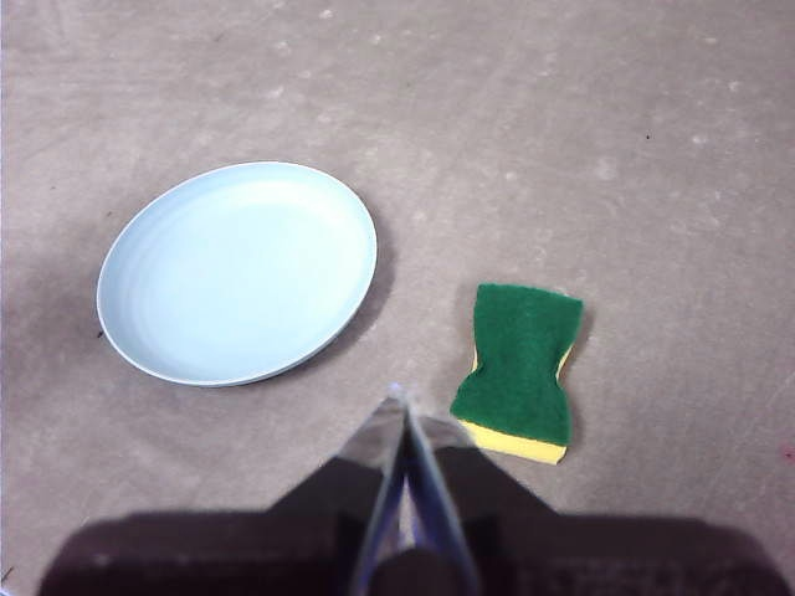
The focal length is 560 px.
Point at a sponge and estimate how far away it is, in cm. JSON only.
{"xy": [509, 404], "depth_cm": 31.7}
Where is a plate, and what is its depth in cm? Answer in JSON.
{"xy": [244, 267], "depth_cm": 42.1}
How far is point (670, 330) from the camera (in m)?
0.37
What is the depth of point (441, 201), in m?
0.45
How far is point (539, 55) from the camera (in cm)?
55.0
